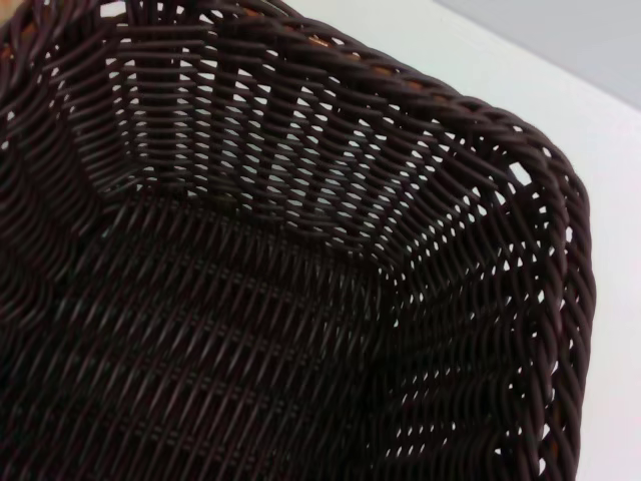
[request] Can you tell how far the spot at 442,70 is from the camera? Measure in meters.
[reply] 0.409 m.
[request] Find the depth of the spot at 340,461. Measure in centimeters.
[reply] 26.7 cm.
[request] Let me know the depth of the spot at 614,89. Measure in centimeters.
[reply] 42.0 cm.
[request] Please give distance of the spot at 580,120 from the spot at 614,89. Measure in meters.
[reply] 0.031 m.
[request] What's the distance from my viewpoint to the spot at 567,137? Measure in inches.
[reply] 16.0 in.
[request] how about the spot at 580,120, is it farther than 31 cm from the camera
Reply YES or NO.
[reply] YES.
